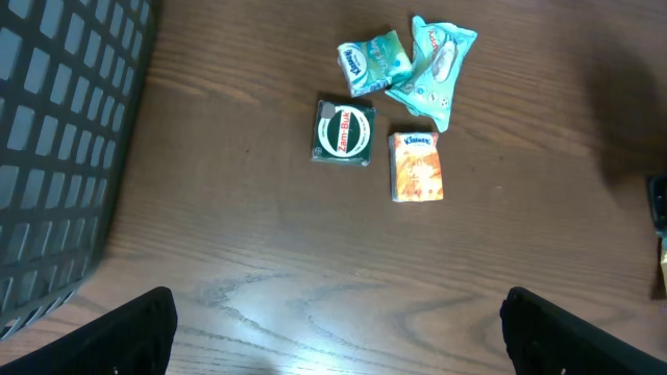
Q1. Question for the scene: gripper goes 0.13 meters ahead in its facing direction — is the orange pack at [415, 160] still beyond it? Answer in JSON.
A1. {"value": true}

Q2. I need the distance from the fingertips to the green box at [346, 120]. I need it in metres. Answer in JSON.
A2. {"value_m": 0.287}

Q3. how far left or right do the fingers have to go to be in line with the orange pack at [415, 160]
I need it in metres. Answer in JSON. Positive means right.
A3. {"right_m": 0.083}

